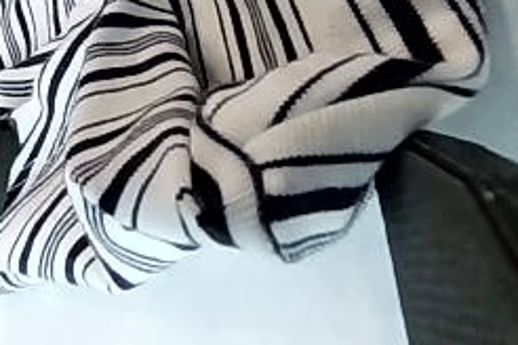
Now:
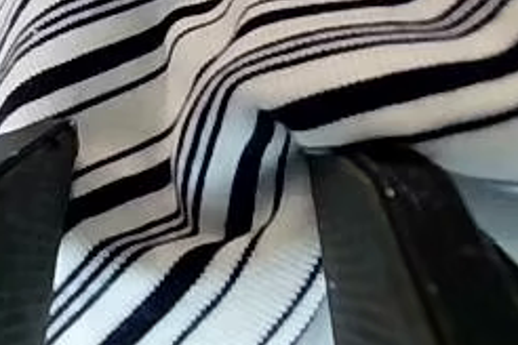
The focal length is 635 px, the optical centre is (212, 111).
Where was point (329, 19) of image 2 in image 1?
moved
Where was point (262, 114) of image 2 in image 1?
moved
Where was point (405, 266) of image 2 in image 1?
on the gripper
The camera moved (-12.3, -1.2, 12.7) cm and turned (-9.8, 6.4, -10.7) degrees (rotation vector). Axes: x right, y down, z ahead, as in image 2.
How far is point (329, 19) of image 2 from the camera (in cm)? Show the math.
Same point in image 1: it moved, so can't triangulate
Depth ≈ 8.9 cm
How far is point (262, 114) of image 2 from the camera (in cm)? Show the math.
Same point in image 1: it moved, so can't triangulate
Depth ≈ 9.0 cm
